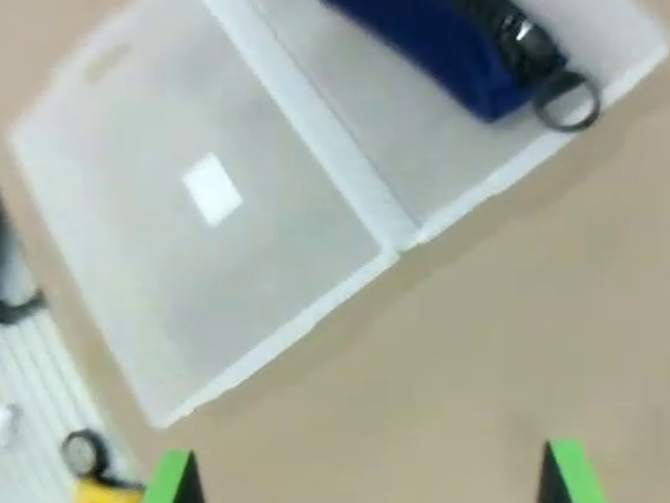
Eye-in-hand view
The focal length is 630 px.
So how far is point column 58, row 41 from the pouch at column 414, row 9?

Approximately 15.7 in.

Need depth of the pouch at column 414, row 9 from the camera.

Approximately 15.5 in.

From the camera, how far is point column 307, row 226?

Approximately 18.9 in.

How far back from the lens is point column 215, row 224?

Approximately 20.0 in.

how far away is point column 95, row 418 from the camera in this shot

Approximately 27.7 in.

Give the depth of point column 58, row 41 relative to the camera.

Approximately 23.4 in.

Which one is more in the foreground, point column 522, row 460 or point column 330, row 14?

Point column 522, row 460.

